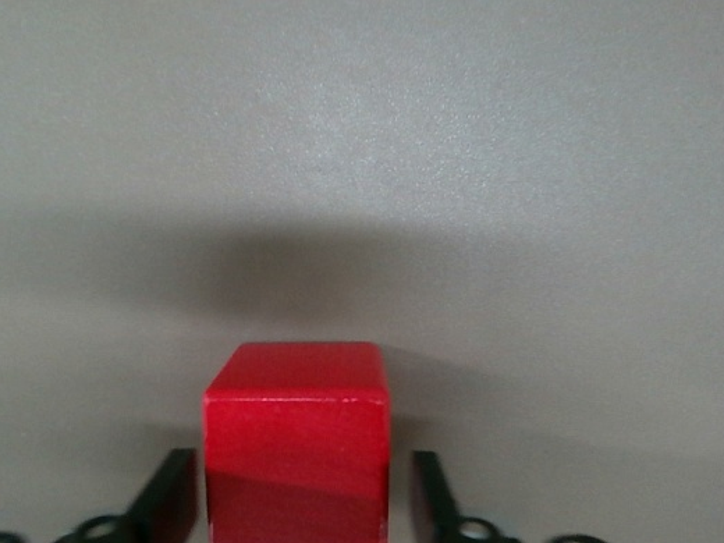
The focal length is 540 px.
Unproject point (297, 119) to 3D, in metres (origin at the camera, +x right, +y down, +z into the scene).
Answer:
(-0.020, -0.048, 0.169)

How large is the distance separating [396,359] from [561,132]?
0.090 metres

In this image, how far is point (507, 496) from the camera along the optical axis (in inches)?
7.48

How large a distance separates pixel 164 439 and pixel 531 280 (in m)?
0.135

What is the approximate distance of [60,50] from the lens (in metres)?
0.163

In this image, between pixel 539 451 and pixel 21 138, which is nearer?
pixel 21 138

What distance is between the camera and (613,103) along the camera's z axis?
171mm

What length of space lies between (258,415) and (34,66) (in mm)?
130

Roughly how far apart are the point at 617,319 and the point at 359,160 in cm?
10.0

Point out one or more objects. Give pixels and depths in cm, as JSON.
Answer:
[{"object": "red block", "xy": [295, 454], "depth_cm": 13.5}]

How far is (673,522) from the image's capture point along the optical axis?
0.193 meters

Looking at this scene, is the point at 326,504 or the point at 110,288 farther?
the point at 110,288

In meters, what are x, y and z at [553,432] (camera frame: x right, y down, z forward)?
(0.065, 0.055, 0.187)

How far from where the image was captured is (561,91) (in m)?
0.170

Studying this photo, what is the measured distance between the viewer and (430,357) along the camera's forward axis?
182 mm

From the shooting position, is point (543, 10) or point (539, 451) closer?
point (543, 10)

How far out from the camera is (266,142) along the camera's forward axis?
16.9 cm

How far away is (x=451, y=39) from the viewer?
167 mm
